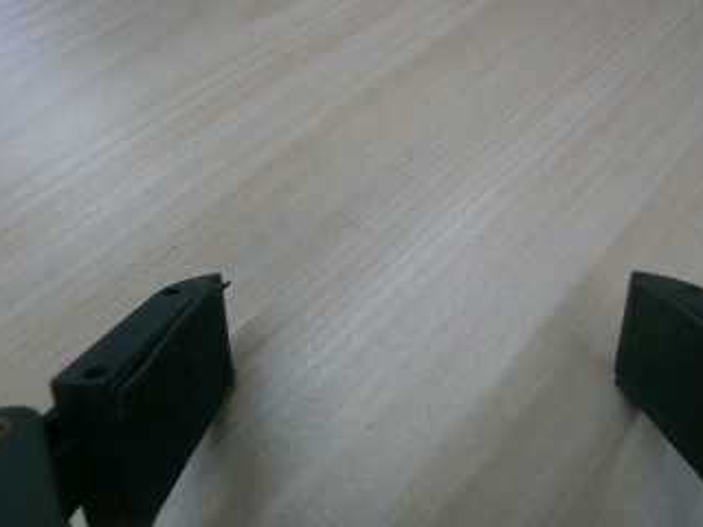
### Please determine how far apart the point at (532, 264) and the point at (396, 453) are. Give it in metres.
0.055m

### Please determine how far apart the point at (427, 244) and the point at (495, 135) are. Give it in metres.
0.043m

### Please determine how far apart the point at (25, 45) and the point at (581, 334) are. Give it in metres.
0.189m

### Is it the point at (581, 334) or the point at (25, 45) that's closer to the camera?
the point at (581, 334)

